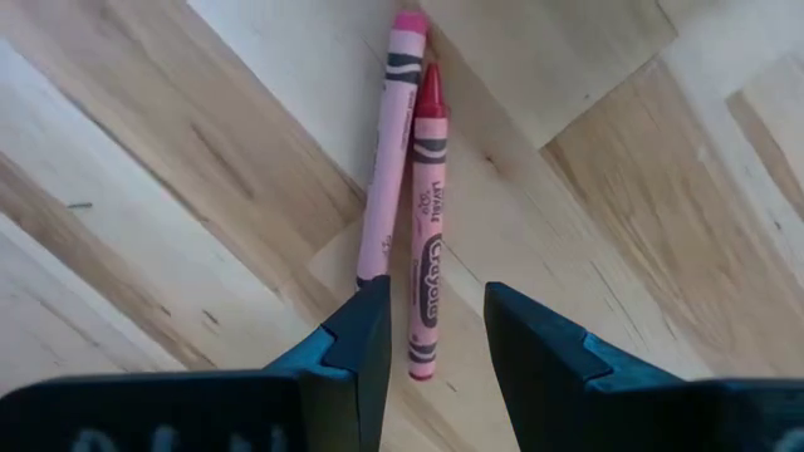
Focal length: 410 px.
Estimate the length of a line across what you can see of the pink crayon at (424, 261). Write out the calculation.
Real span ≈ 9.2 cm
Edge pixels: (419, 379), (433, 65)
Span in pixels = √((433 - 419)² + (379 - 65)²) = 314 px
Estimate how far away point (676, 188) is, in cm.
11.3
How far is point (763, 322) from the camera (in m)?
0.124
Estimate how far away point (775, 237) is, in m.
0.116
